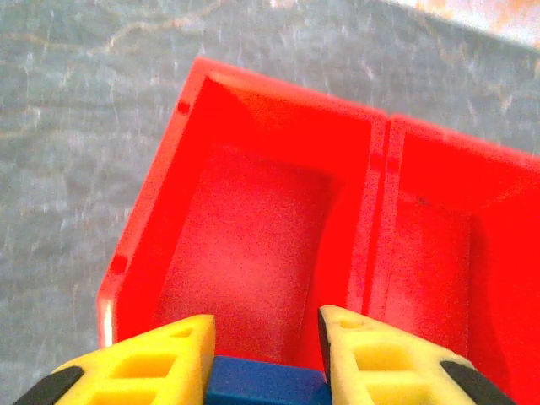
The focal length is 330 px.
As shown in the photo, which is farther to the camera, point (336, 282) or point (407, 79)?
point (407, 79)

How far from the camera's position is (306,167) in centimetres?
26.1

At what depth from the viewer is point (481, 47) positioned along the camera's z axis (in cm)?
33.9

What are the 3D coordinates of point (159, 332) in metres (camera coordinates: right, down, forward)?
(-0.025, 0.030, 0.077)

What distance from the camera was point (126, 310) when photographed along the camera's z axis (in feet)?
0.534

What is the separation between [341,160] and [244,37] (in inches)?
6.17

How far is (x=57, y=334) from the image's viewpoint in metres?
0.208

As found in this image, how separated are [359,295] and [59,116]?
253 millimetres

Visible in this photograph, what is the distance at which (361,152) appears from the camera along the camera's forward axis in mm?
205

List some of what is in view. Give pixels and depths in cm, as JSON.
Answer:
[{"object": "blue brick", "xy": [266, 384], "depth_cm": 7.4}]

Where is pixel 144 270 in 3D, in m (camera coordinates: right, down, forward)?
(-0.064, 0.035, 0.175)

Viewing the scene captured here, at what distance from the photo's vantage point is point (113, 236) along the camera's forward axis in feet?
0.761

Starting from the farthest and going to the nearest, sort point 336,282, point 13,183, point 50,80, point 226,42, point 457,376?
point 226,42 → point 50,80 → point 13,183 → point 336,282 → point 457,376

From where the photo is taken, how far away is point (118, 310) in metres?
0.152

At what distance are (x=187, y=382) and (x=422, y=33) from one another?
385 mm

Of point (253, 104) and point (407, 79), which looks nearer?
point (253, 104)

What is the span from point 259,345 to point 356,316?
0.152 m

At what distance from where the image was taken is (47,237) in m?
0.226
